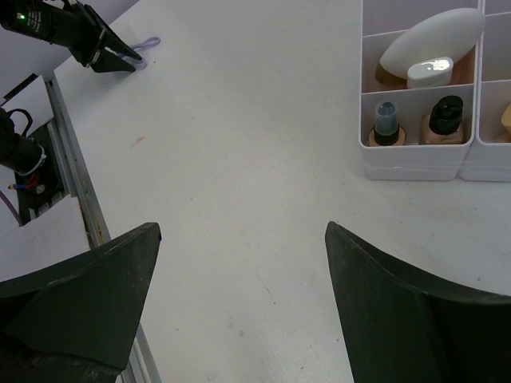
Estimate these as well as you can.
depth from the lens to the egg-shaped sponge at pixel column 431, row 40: 26 cm
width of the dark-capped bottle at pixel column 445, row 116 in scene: 4 cm
